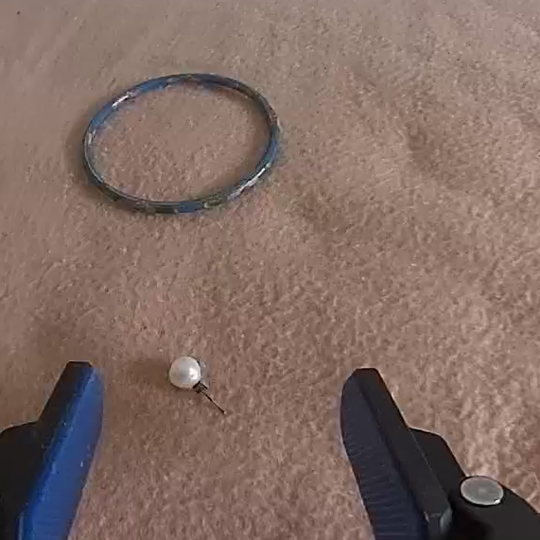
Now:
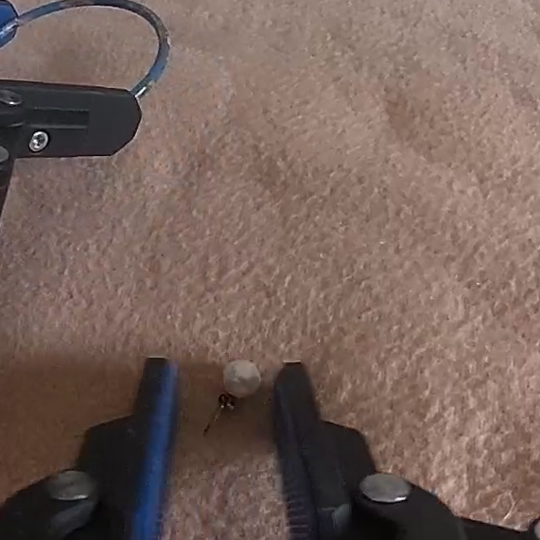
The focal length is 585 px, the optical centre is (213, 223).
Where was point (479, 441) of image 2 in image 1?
[506, 432]
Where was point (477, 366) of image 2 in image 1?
[500, 368]
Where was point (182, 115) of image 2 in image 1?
[228, 157]
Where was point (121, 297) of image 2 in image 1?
[190, 325]
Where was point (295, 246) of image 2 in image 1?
[339, 272]
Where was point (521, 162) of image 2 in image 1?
[530, 184]
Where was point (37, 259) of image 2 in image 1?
[110, 295]
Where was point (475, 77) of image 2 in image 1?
[486, 106]
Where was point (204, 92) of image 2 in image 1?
[245, 134]
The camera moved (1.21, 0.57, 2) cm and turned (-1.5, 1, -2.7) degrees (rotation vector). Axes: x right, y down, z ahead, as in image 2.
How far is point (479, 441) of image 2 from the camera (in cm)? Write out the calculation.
Same point in image 1: (506, 432)
Lens distortion: too large to triangulate
Estimated depth ≈ 11.3 cm
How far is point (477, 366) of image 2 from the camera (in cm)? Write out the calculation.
Same point in image 1: (500, 368)
Lens distortion: too large to triangulate
Estimated depth ≈ 12.4 cm
